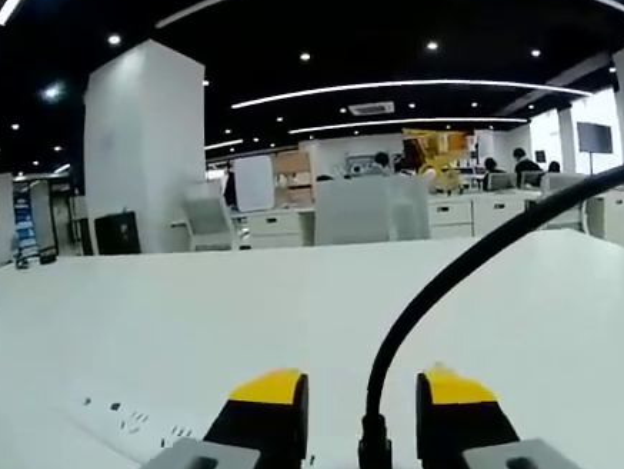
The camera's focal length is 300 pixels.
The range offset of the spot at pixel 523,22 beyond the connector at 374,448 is 2.1 m.
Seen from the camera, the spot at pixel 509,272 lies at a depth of 0.4 m.
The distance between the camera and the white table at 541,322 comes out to 0.2 m.
